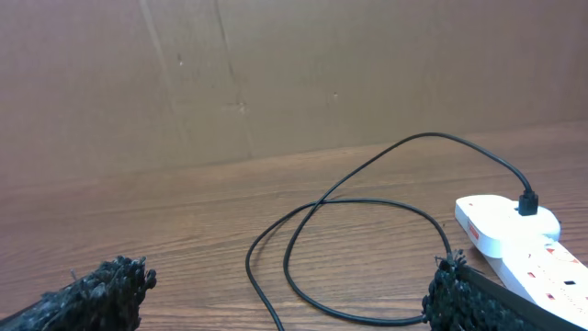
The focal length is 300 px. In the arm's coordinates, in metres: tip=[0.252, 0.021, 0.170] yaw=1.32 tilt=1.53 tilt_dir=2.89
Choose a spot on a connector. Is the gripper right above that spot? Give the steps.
Connector: pixel (529, 198)
Going straight down, the gripper lands: below the picture
Offset right in the picture ≈ 0.200 m
Offset up in the picture ≈ 0.158 m
Picture right, in the arm's axes = (cos(yaw), sin(yaw)) = (cos(1.32), sin(1.32)) = (0.248, 0.969)
Picture up, in the arm's axes = (-sin(yaw), cos(yaw)) = (-0.969, 0.248)
Move = offset right × picture right + offset up × picture up = 0.200 × (0.248, 0.969) + 0.158 × (-0.969, 0.248) = (-0.104, 0.233) m
Goal = tip + move = (0.252, 0.021) + (-0.104, 0.233) = (0.148, 0.254) m
Distance to move = √((-0.104)² + 0.233²) = 0.255 m
Lined up (within 0.02 m)? 0.255 ≥ 0.02, so no
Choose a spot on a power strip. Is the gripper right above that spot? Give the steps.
Power strip: pixel (539, 270)
Going straight down, the gripper lands: below the picture
Offset right in the picture ≈ 0.194 m
Offset up in the picture ≈ 0.121 m
Picture right, in the arm's axes = (cos(yaw), sin(yaw)) = (cos(1.32), sin(1.32)) = (0.248, 0.969)
Picture up, in the arm's axes = (-sin(yaw), cos(yaw)) = (-0.969, 0.248)
Move = offset right × picture right + offset up × picture up = 0.194 × (0.248, 0.969) + 0.121 × (-0.969, 0.248) = (-0.069, 0.218) m
Goal = tip + move = (0.252, 0.021) + (-0.069, 0.218) = (0.183, 0.239) m
Distance to move = √((-0.069)² + 0.218²) = 0.229 m
Lined up (within 0.02 m)? 0.229 ≥ 0.02, so no
